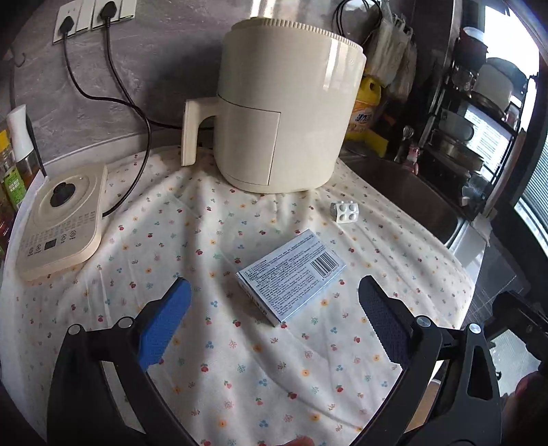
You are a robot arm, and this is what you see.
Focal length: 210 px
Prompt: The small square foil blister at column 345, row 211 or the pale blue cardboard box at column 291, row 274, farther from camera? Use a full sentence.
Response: Comparing how far the small square foil blister at column 345, row 211 and the pale blue cardboard box at column 291, row 274 are from the camera, the farther is the small square foil blister.

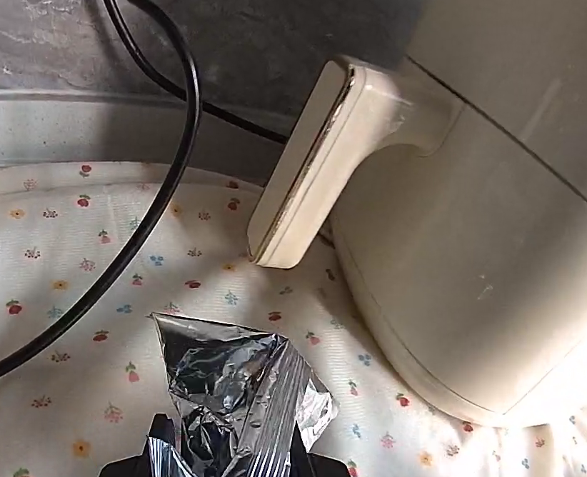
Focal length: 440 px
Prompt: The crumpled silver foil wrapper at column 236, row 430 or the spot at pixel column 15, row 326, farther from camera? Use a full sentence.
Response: Comparing how far the crumpled silver foil wrapper at column 236, row 430 and the spot at pixel column 15, row 326 are from the camera, the farther is the spot at pixel column 15, row 326.

